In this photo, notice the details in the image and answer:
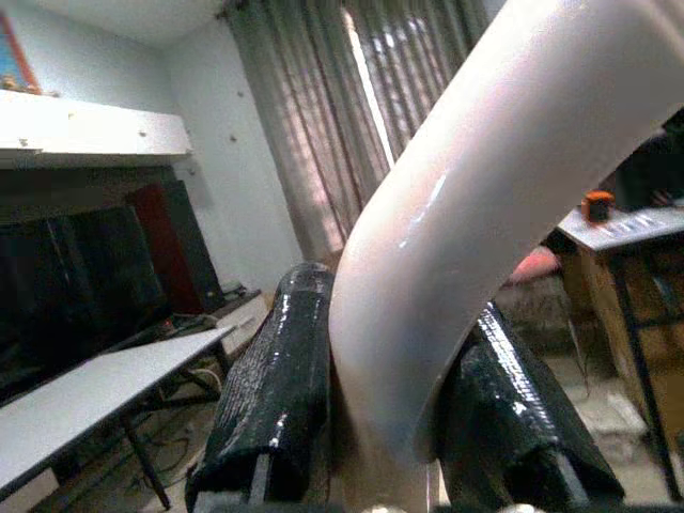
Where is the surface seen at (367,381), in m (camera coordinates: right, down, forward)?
(0.004, 0.019, 0.064)

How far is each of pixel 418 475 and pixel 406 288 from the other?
3.2 centimetres

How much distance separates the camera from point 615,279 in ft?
3.021

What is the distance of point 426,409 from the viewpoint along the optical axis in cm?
6.4

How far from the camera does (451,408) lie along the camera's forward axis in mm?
64

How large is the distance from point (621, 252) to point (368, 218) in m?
1.042

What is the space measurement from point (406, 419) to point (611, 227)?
115.6 cm

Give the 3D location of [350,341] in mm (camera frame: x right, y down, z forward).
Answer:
(1, 14, 65)

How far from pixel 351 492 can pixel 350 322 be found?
2.9 cm

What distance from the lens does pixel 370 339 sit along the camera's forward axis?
0.205 ft

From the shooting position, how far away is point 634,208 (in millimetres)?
1043

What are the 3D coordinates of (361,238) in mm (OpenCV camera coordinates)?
(3, -2, 67)

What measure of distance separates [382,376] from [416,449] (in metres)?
0.014

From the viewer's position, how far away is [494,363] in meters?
0.060

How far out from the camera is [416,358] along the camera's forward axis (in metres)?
0.062

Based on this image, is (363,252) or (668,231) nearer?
(363,252)

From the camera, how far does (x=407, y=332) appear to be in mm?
61

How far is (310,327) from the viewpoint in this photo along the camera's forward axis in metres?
0.070

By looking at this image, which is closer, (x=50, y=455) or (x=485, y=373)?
(x=485, y=373)

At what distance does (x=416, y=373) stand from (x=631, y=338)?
42.02 inches
